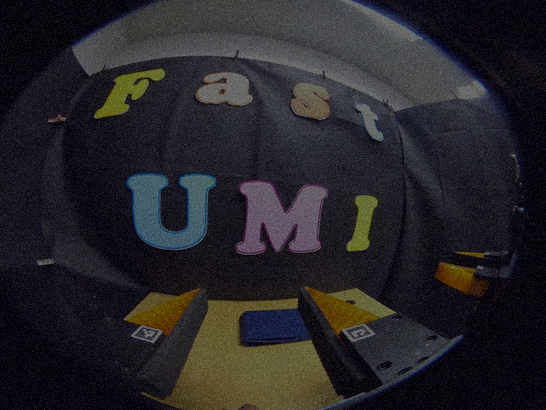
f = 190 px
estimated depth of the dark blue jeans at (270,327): 514 millimetres
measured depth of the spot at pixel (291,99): 732 millimetres
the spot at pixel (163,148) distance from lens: 553 millimetres
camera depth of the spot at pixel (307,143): 730 millimetres
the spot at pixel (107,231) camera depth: 495 millimetres
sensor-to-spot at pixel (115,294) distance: 481 millimetres
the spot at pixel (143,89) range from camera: 494 millimetres
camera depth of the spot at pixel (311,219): 721 millimetres
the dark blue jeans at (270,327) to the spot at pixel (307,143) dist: 833 millimetres
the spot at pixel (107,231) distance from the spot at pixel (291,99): 1046 millimetres
